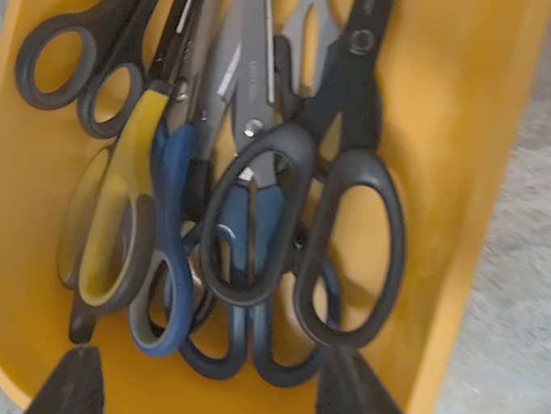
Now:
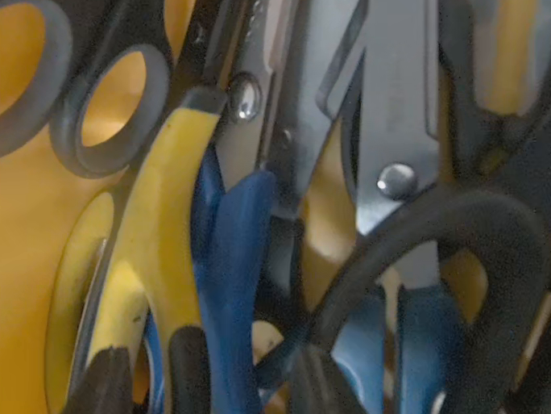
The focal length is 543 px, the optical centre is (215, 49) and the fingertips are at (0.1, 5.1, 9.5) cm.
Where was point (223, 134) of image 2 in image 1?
[170, 109]
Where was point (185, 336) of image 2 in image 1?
[145, 198]
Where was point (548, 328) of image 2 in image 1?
[318, 196]
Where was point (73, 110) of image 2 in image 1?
[99, 88]
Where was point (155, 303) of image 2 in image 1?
[130, 190]
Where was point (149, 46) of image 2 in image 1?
[132, 64]
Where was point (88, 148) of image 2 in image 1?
[96, 122]
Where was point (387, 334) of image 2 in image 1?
[249, 214]
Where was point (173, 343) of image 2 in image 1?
[139, 201]
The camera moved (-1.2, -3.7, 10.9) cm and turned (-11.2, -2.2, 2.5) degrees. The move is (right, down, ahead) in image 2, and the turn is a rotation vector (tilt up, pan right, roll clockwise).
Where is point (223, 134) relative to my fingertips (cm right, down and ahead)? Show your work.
Same point in image 1: (170, 109)
Lens distortion: small
Without the rotation = (170, 109) rotated by (11.2, 2.2, -2.5) degrees = (191, 4)
Parallax in y = 4 - 134 = -130 px
Pixels from centre = 4 - 49 = -45 px
Depth = (focal length × move down - pixels from centre × move ahead) / parallax = (543 × (-3.7) - (-45) × 10.9) / (-130) = (-2009.1 - (-490.5)) / (-130) = -1518.6 / (-130) = 11.7 cm
Right of the camera = (x - centre x) × depth / focal length = (223 - 215) × 11.7 / 543 = 0.2 cm
Down from the camera = (y - centre y) × depth / focal length = (134 - 49) × 11.7 / 543 = 1.8 cm
From the fingertips = (right, down, depth) - fingertips = (0.2, 1.8, 11.7) - (0.1, 5.1, 9.5) = (0.1, -3.3, 2.2) cm
Between the fingers? no
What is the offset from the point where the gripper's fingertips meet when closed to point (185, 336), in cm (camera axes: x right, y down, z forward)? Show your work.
Same point in image 1: (145, 198)
Lens distortion: small
Without the rotation = (145, 198) rotated by (11.2, 2.2, -2.5) degrees = (172, 90)
Parallax in y = 90 - 336 = -246 px
Pixels from centre = 90 - 49 = 41 px
Depth = (focal length × move down - pixels from centre × move ahead) / parallax = (543 × (-3.7) - 41 × 10.9) / (-246) = (-2009.1 - 446.9) / (-246) = -2456 / (-246) = 10.0 cm
Right of the camera ≈ -0.5 cm
Down from the camera ≈ 4.9 cm
From the fingertips = (right, down, depth) - fingertips = (-0.5, 4.9, 10.0) - (0.1, 5.1, 9.5) = (-0.6, -0.2, 0.5) cm
Between the fingers? yes
